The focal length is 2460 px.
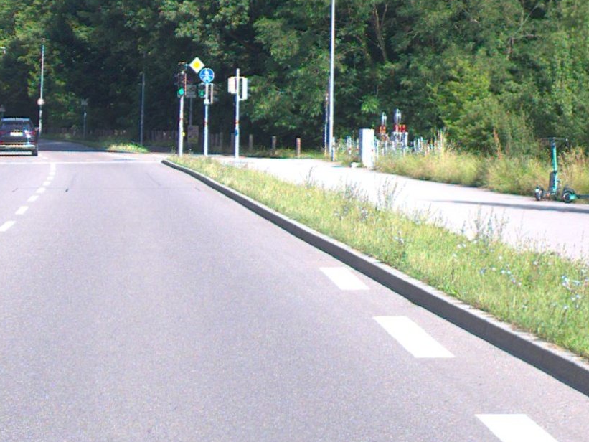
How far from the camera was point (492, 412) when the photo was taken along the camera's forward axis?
12853 millimetres

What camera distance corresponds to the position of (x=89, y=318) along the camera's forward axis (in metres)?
18.6

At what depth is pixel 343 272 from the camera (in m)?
23.8

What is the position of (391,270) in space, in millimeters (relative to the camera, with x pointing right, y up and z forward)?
(919, -464, 23403)

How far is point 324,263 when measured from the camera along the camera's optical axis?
25083 mm

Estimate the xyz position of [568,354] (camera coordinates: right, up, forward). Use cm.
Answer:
(163, -79, 1476)

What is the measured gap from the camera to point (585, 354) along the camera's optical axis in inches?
581

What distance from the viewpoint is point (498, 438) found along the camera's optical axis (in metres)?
11.8

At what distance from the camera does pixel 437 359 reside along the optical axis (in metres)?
15.5

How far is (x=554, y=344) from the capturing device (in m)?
15.4

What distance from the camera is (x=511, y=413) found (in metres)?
12.8

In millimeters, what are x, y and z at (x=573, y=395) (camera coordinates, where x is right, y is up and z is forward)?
(1526, -946, 13573)

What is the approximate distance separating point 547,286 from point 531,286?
0.13 metres
